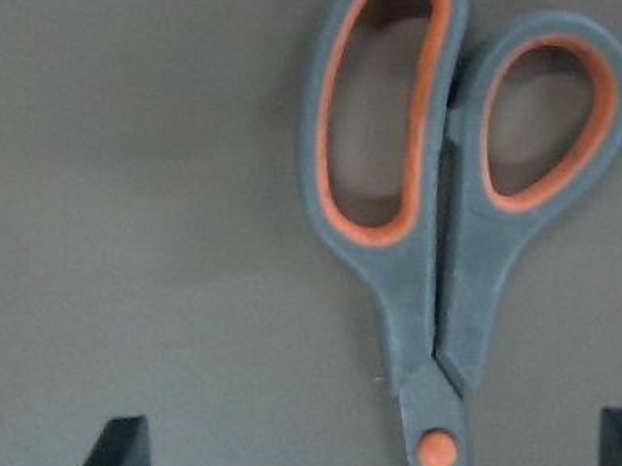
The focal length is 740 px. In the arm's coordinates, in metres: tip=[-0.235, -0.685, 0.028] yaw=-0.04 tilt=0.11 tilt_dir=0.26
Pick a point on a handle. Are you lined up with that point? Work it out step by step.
Handle: pixel (392, 255)
Where the gripper would land: (351, 382)
Gap right in the image ≈ 0.009 m
Gap up in the image ≈ 0.034 m
Image right, in the arm's axes = (cos(yaw), sin(yaw)) = (cos(-0.04), sin(-0.04)) = (0.999, -0.040)
Image up, in the arm's axes = (-sin(yaw), cos(yaw)) = (0.040, 0.999)
Move = gap right × image right + gap up × image up = 0.009 × (0.999, -0.040) + 0.034 × (0.040, 0.999) = (0.010, 0.034) m
New position = tip + move = (-0.235, -0.685) + (0.010, 0.034) = (-0.225, -0.651) m
Distance to move = √(0.010² + 0.034²) = 0.035 m
Lined up (within 0.02 m)? 0.035 ≥ 0.02, so no
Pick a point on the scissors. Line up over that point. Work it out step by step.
Scissors: pixel (436, 317)
Where the gripper would land: (351, 382)
Gap right in the image ≈ 0.020 m
Gap up in the image ≈ 0.018 m
Image right, in the arm's axes = (cos(yaw), sin(yaw)) = (cos(-0.04), sin(-0.04)) = (0.999, -0.040)
Image up, in the arm's axes = (-sin(yaw), cos(yaw)) = (0.040, 0.999)
Move = gap right × image right + gap up × image up = 0.020 × (0.999, -0.040) + 0.018 × (0.040, 0.999) = (0.021, 0.017) m
New position = tip + move = (-0.235, -0.685) + (0.021, 0.017) = (-0.214, -0.668) m
Distance to move = √(0.021² + 0.017²) = 0.027 m
Lined up already (within 0.02 m)? 0.027 ≥ 0.02, so no
